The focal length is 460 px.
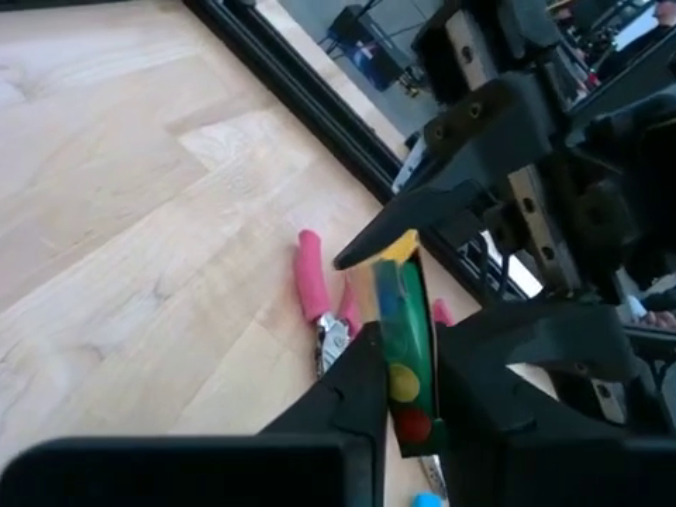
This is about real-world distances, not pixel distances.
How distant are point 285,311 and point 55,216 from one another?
14.9 cm

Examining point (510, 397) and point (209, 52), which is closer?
point (510, 397)

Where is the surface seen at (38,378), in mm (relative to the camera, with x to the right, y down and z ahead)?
(-134, 56, 209)

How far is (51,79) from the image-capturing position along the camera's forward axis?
30.2 centimetres

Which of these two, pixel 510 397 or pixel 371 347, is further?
pixel 371 347

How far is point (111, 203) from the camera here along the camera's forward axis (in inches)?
11.06

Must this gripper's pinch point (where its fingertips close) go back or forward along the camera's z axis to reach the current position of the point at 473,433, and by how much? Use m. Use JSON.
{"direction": "back", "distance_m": 0.041}

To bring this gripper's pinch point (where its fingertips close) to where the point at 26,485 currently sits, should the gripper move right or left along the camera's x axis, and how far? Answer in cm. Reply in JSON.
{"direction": "left", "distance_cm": 4.1}

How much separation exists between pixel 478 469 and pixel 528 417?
1.2 cm

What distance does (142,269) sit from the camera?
10.65 inches

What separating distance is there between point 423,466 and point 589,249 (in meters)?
0.230

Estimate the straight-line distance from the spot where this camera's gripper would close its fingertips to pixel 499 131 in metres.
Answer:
0.077

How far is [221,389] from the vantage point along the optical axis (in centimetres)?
26.1

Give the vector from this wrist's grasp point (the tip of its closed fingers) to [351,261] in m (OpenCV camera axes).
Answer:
(-0.011, -0.018, 0.034)

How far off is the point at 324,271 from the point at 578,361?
242mm

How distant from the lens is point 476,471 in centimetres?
6.7

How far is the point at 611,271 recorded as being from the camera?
0.157 m

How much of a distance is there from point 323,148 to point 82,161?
243 millimetres

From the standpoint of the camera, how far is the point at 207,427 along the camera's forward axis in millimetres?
244

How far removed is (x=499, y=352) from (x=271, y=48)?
44.1 cm

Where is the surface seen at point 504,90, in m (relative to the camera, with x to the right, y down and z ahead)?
(0.052, -0.051, 0.141)

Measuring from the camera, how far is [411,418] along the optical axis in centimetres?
8.2

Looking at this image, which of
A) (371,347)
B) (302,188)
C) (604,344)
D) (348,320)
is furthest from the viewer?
(302,188)

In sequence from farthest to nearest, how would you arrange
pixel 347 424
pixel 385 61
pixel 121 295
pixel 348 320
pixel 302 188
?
pixel 385 61, pixel 302 188, pixel 348 320, pixel 121 295, pixel 347 424

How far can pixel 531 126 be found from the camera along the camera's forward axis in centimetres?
13.9

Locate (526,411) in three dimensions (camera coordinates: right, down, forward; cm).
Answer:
(2.6, 2.2, 6.2)

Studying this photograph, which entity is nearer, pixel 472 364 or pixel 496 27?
pixel 472 364
